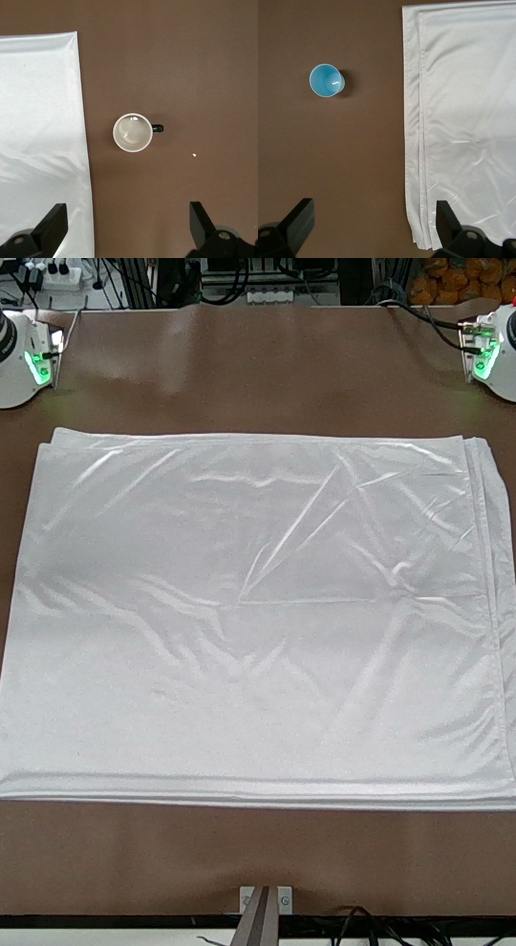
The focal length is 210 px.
In the depth comparison of the spot at pixel (196, 229) and the spot at pixel (100, 73), the closer one is the spot at pixel (196, 229).
In the real scene, the mug @ (133, 132) and the spot at pixel (135, 12) are separated by 31.9 cm, point to point.
Looking through the camera, the spot at pixel (25, 34) is about 56.7 cm away.
The photo places the mug @ (133, 132) at a depth of 57.9 cm.
In camera coordinates, the spot at pixel (36, 46) has a depth of 56.8 cm.
The distance between the lens and the spot at pixel (86, 167) is 59.9 cm.
The real-world distance between the spot at pixel (86, 167) and the spot at pixel (36, 46) is approximately 35.4 cm.
